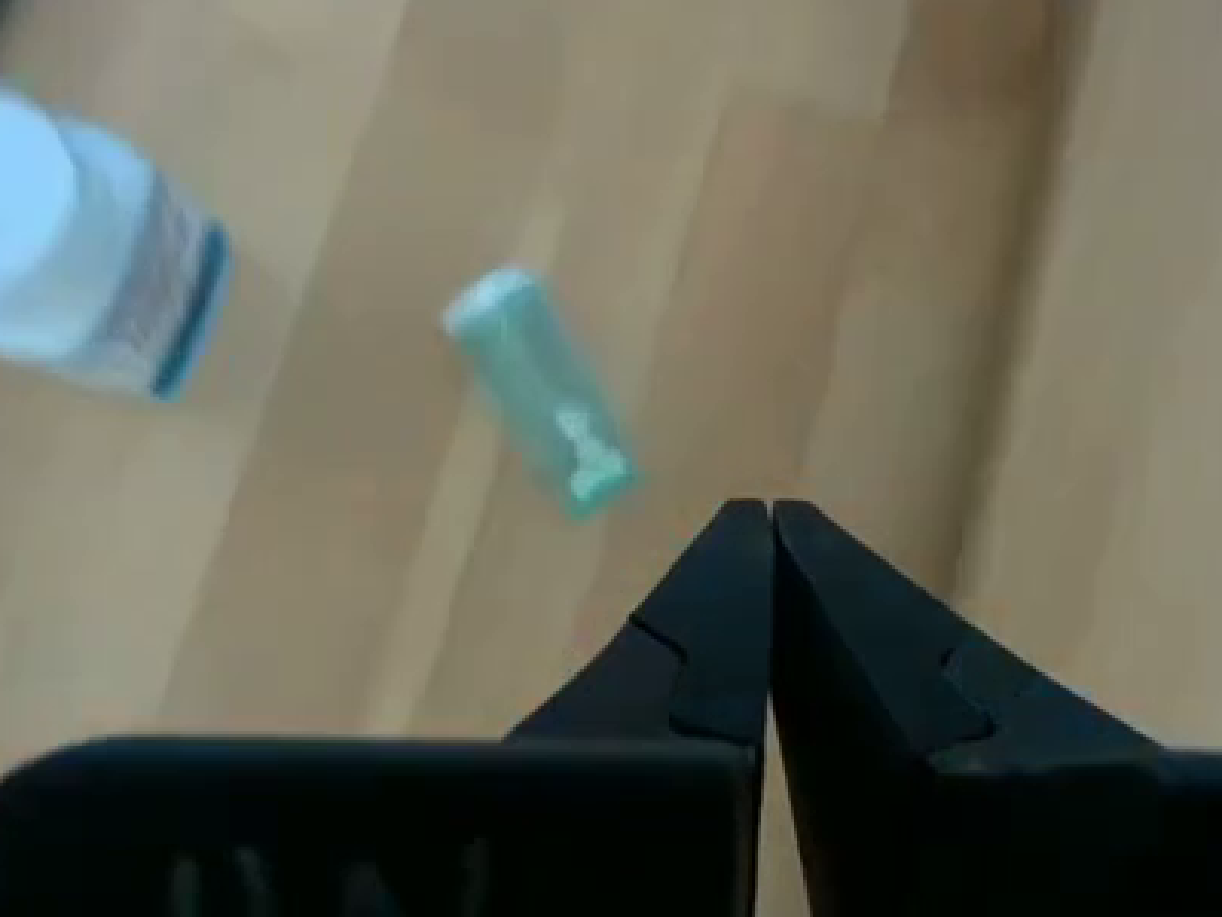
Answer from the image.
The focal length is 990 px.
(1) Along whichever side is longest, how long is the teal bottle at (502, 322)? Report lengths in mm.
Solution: 65
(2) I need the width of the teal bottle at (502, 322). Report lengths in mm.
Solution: 26
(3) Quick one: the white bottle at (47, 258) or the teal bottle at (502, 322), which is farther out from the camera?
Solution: teal bottle
